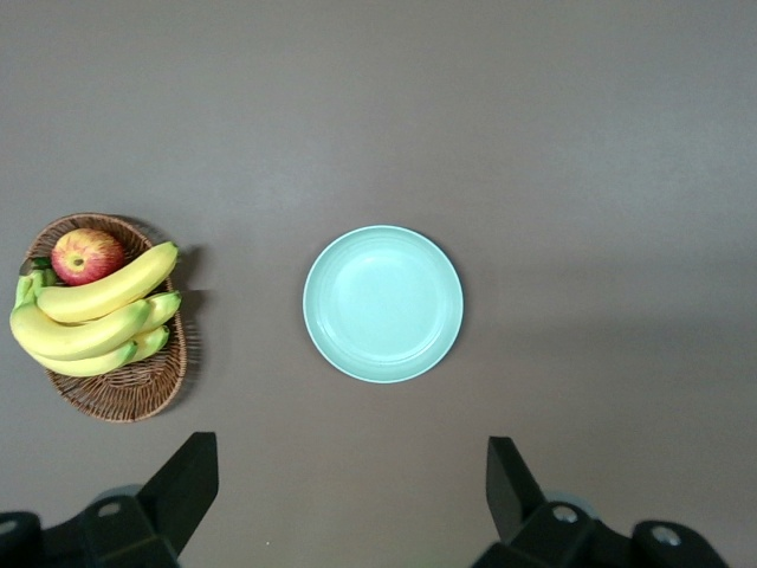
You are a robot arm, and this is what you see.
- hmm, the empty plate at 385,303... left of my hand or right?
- right
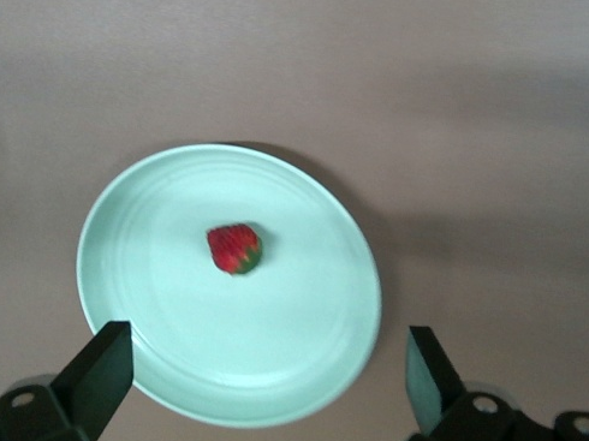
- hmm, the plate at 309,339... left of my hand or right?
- right
